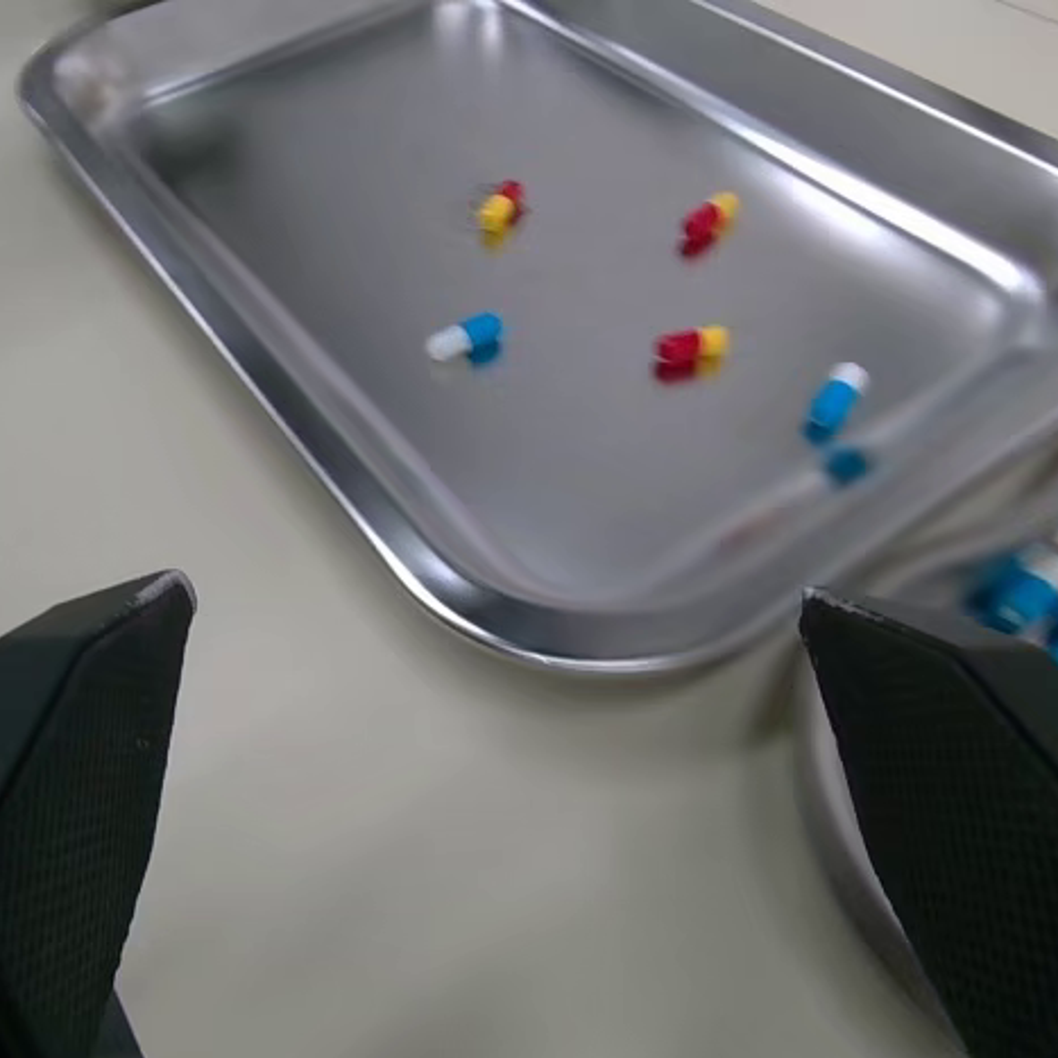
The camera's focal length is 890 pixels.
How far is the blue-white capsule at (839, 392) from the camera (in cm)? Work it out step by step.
True span ≈ 2.1 cm
Edges: (811, 440), (857, 364)
Span in pixels = sqrt((857 - 811)^2 + (440 - 364)^2) = 89 px
Depth = focal length * true span / span in pixels = 890 * 2.1 / 89 = 21.0 cm
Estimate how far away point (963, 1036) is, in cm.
7.2
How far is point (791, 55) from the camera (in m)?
0.273
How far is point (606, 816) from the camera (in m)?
0.158
